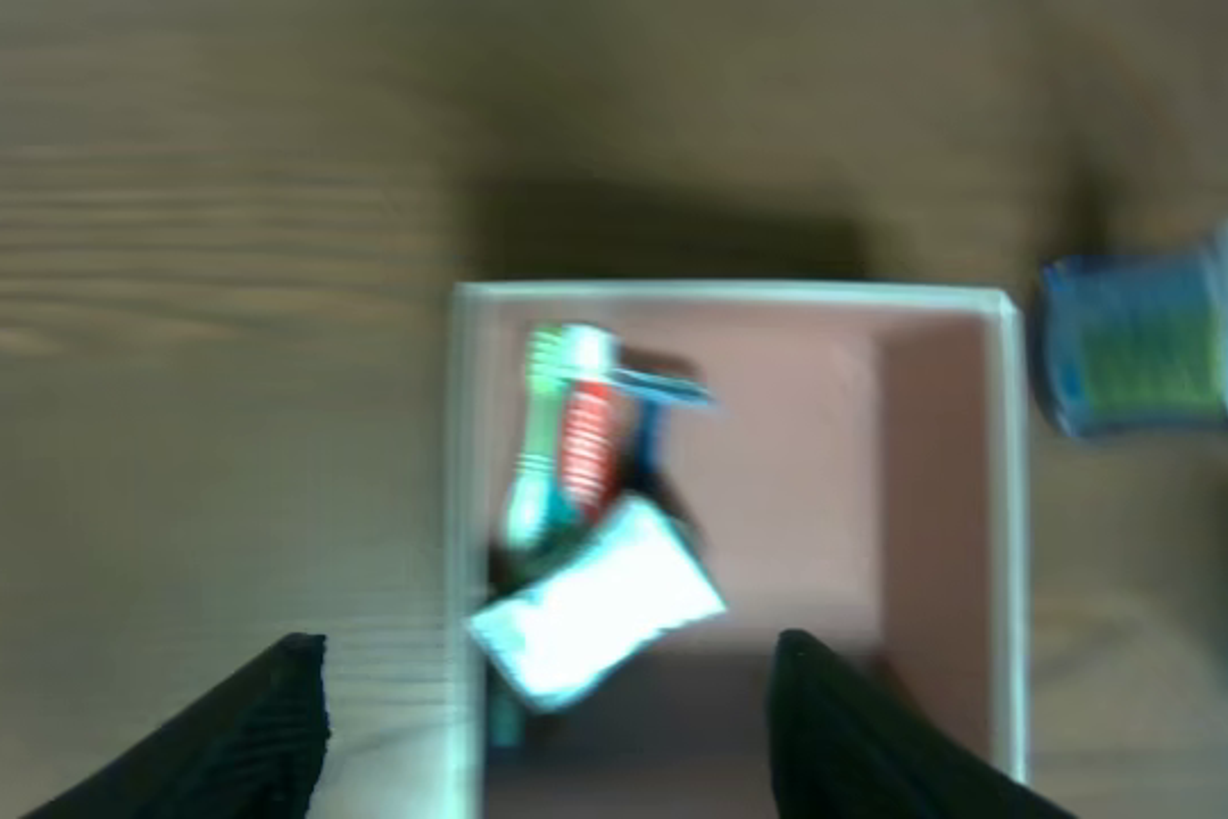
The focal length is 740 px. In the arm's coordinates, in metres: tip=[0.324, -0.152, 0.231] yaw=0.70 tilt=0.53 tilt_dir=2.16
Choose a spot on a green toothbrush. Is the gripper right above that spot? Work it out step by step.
Green toothbrush: at (533, 492)
Where the gripper would land: (492, 519)
Error right in the picture ≈ 0.019 m
Error up in the picture ≈ 0.013 m
Picture right, in the arm's axes = (cos(yaw), sin(yaw)) = (cos(0.70), sin(0.70)) = (0.765, 0.644)
Picture up, in the arm's axes = (-sin(yaw), cos(yaw)) = (-0.644, 0.765)
Move = error right × picture right + error up × picture up = 0.019 × (0.765, 0.644) + 0.013 × (-0.644, 0.765) = (0.006, 0.022) m
Target = tip + move = (0.324, -0.152) + (0.006, 0.022) = (0.330, -0.130) m
Length of the move = √(0.006² + 0.022²) = 0.023 m
Lined up (within 0.02 m)? 0.023 ≥ 0.02, so no
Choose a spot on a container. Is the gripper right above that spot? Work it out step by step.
Container: at (847, 478)
Where the gripper would land: (492, 519)
Error right in the picture ≈ 0.165 m
Error up in the picture ≈ 0.021 m
Picture right, in the arm's axes = (cos(yaw), sin(yaw)) = (cos(0.70), sin(0.70)) = (0.765, 0.644)
Picture up, in the arm's axes = (-sin(yaw), cos(yaw)) = (-0.644, 0.765)
Move = error right × picture right + error up × picture up = 0.165 × (0.765, 0.644) + 0.021 × (-0.644, 0.765) = (0.113, 0.122) m
Target = tip + move = (0.324, -0.152) + (0.113, 0.122) = (0.437, -0.030) m
Length of the move = √(0.113² + 0.122²) = 0.166 m
Lined up (within 0.02 m)? 0.166 ≥ 0.02, so no
